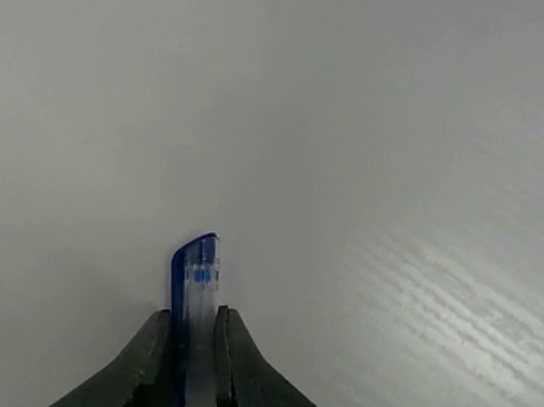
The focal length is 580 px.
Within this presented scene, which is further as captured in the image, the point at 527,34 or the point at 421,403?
the point at 527,34

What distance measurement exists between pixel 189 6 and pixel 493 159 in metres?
0.09

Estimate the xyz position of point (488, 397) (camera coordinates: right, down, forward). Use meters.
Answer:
(0.053, 0.048, 0.143)

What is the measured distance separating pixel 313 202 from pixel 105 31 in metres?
0.08

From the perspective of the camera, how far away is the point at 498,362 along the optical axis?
14.5 cm

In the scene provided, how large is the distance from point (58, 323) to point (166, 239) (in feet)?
0.12

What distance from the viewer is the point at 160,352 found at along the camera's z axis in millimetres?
113

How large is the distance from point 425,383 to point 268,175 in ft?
0.22

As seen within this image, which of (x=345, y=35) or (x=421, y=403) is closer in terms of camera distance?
(x=421, y=403)

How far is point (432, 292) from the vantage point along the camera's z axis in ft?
0.49

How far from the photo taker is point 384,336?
14.6cm

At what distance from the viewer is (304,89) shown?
0.16m

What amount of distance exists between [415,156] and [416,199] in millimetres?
12

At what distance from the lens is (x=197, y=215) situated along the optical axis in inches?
6.00

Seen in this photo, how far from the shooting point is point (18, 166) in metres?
0.16

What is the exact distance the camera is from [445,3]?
0.544 ft

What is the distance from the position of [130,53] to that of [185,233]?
0.178 ft

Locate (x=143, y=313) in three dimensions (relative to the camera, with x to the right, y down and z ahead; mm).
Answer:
(-34, 29, 147)

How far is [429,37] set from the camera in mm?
164

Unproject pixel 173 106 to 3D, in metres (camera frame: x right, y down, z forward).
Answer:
(-0.027, -0.026, 0.159)
